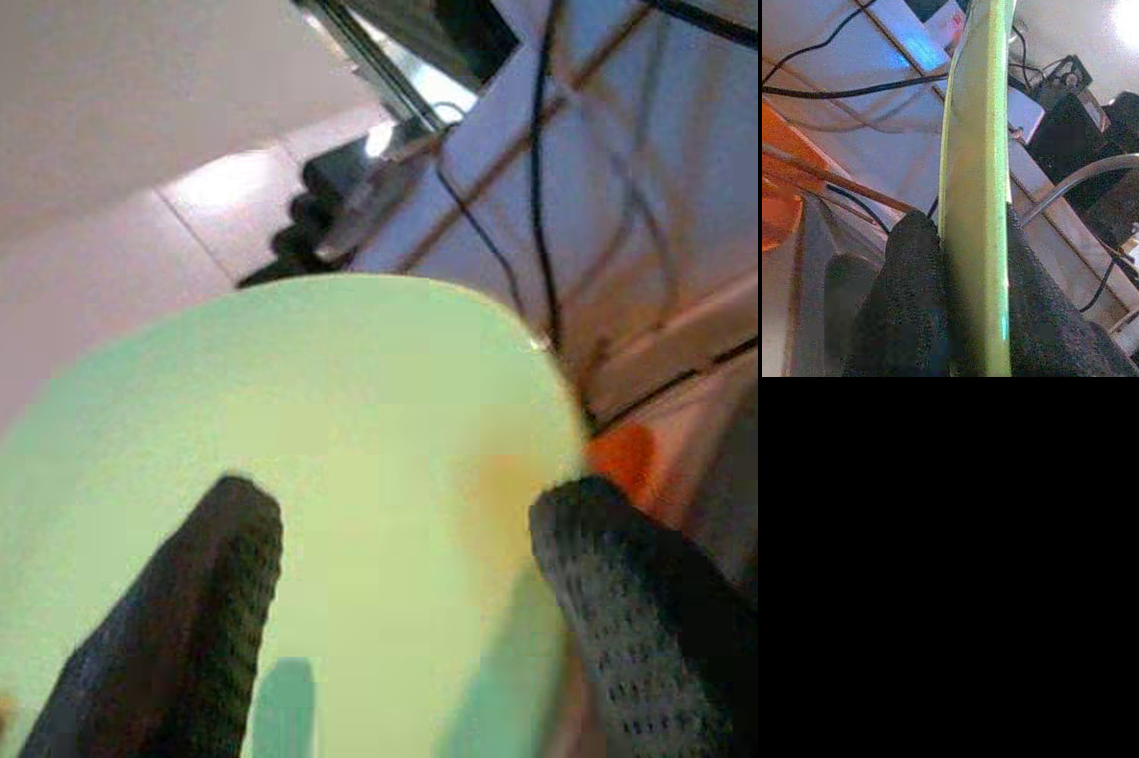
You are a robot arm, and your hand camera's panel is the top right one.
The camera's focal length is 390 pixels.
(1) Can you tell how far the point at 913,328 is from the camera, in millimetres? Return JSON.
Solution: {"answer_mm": 58}
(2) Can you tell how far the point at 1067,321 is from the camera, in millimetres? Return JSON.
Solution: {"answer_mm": 63}
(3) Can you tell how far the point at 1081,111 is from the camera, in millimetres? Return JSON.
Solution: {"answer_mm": 682}
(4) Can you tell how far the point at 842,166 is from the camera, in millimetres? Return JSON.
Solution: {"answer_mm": 502}
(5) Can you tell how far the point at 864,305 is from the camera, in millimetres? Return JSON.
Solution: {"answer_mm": 67}
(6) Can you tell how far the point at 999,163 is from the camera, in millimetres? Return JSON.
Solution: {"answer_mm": 68}
